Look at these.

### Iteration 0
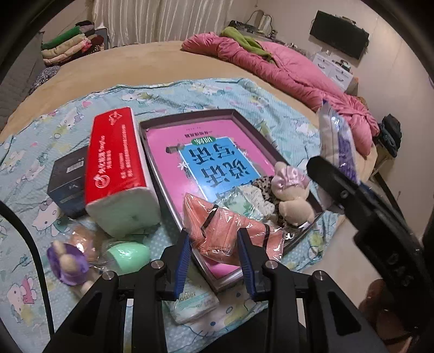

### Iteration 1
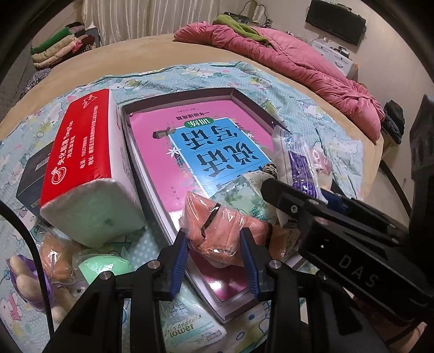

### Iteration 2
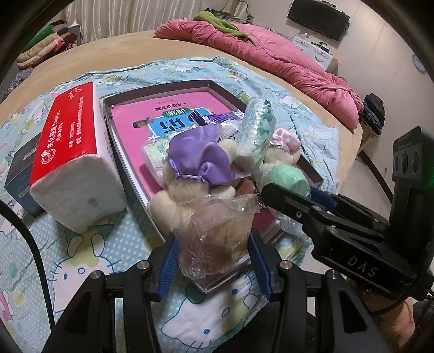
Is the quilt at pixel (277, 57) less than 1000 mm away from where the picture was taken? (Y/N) Y
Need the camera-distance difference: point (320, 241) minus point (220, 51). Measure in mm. Roughly -550 mm
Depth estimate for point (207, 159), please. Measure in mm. Roughly 124 mm
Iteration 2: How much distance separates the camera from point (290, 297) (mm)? Roughly 53 mm
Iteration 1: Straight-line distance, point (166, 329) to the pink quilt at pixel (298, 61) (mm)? Roughly 890 mm
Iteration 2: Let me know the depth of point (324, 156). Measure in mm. Roughly 303 mm
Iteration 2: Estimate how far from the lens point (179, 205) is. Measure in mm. Roughly 124 mm
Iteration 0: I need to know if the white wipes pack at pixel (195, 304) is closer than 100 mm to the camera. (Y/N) N
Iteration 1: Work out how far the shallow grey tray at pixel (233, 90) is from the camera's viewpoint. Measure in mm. Roughly 299 mm
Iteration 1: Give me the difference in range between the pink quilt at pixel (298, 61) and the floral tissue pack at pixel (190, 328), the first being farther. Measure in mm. Roughly 417 mm
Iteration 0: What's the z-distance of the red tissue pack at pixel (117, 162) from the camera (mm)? Roughly 154 mm
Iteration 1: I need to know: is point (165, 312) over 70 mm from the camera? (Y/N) Y
